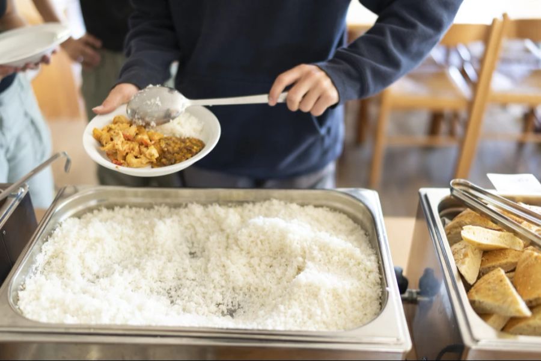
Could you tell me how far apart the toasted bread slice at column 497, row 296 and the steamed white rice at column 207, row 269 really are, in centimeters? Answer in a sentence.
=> Going straight from the toasted bread slice at column 497, row 296 to the steamed white rice at column 207, row 269 covers 41.3 cm.
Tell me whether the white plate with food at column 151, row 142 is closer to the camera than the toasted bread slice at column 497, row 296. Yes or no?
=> No.
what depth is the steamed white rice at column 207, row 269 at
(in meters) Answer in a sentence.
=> The depth of the steamed white rice at column 207, row 269 is 1.052 m.
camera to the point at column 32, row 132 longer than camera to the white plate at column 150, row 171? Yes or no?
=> Yes.
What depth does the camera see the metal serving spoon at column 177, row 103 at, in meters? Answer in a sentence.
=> Relative to the camera, the metal serving spoon at column 177, row 103 sits at a depth of 1.152 m.
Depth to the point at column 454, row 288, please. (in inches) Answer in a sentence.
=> From the viewpoint of this photo, the point at column 454, row 288 is 37.4 in away.
